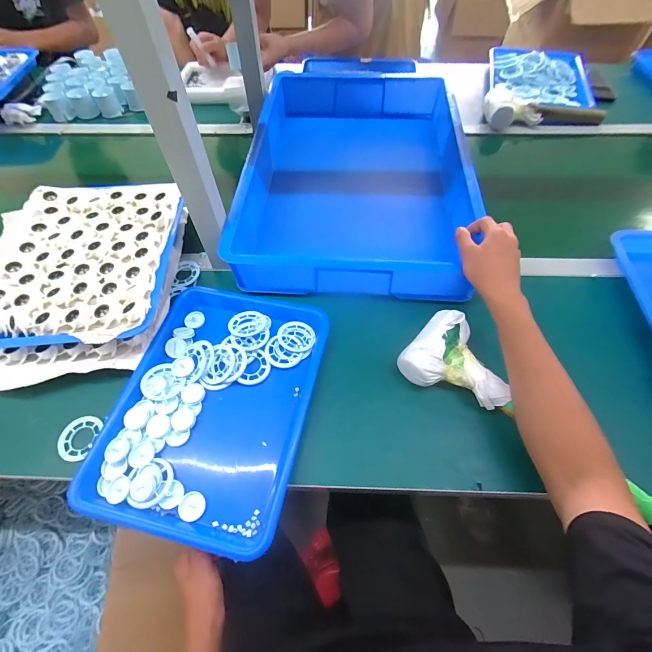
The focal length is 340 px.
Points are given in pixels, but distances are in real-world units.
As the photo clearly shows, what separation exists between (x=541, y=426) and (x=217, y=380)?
418 millimetres

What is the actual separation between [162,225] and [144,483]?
39.7 centimetres

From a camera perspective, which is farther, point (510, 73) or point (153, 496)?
point (510, 73)

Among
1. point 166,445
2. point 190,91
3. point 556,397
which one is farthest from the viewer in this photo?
point 190,91

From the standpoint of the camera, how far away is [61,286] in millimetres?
503

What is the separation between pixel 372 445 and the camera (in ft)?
1.52

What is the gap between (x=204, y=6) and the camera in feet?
3.74

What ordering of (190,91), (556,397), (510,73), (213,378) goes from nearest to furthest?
(556,397) → (213,378) → (190,91) → (510,73)

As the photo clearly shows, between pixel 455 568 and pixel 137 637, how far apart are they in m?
0.86

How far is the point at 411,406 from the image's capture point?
0.49 meters

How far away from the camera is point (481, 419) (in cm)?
46.9

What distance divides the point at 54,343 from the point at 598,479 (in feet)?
2.25

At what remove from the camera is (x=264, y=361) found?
1.659ft

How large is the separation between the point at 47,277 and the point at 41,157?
2.589 feet

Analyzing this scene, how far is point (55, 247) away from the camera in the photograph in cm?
54.5

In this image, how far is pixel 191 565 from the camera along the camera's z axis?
1.490 feet

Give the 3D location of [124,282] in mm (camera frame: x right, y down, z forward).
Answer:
(-300, -64, 506)

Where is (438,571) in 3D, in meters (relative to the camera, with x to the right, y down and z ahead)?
(0.185, 0.404, 0.560)

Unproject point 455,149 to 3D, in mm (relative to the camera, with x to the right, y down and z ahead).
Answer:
(256, -349, 672)

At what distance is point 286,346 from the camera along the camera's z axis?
51.8 centimetres

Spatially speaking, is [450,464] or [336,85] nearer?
[450,464]

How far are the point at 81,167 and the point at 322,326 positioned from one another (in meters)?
1.62
